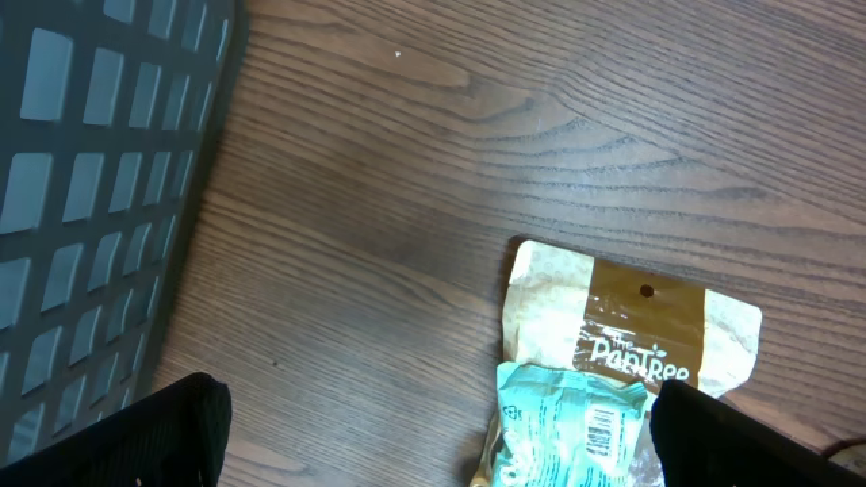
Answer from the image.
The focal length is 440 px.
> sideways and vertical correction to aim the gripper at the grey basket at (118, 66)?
0.109 m left / 0.061 m up
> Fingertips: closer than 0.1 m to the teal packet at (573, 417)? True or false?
false
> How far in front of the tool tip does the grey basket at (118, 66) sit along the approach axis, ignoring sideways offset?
0.091 m
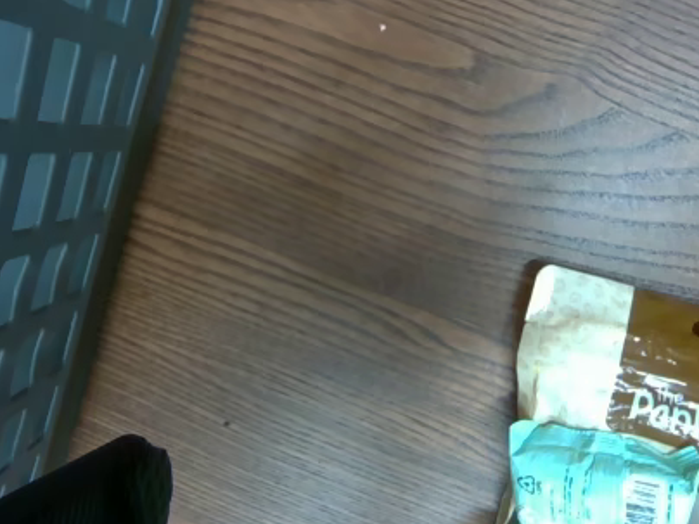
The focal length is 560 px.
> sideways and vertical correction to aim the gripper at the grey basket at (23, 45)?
0.110 m left / 0.061 m up
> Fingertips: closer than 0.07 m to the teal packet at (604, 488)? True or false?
false
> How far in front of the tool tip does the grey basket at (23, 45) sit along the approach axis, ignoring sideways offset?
0.091 m
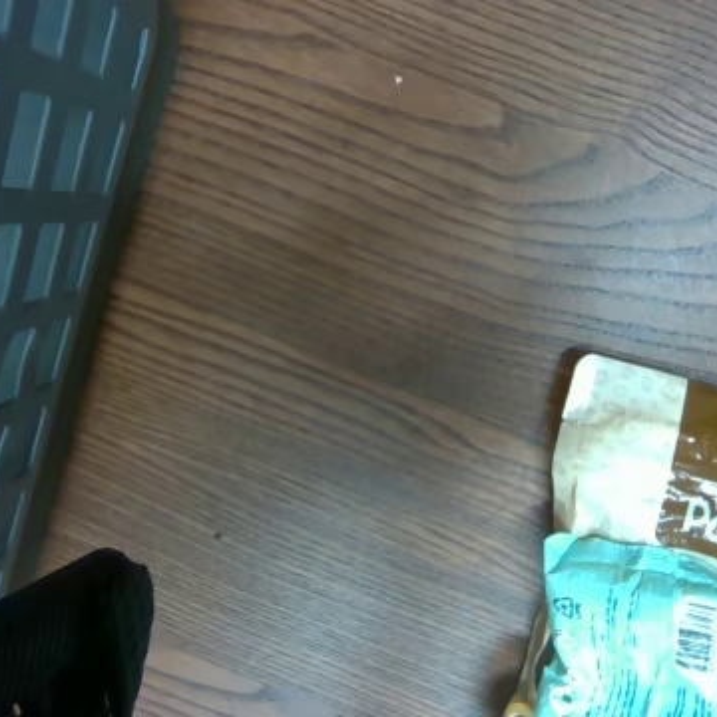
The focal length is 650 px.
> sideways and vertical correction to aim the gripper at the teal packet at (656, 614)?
0.075 m right / 0.115 m down
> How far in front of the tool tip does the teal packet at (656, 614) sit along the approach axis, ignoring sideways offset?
0.100 m
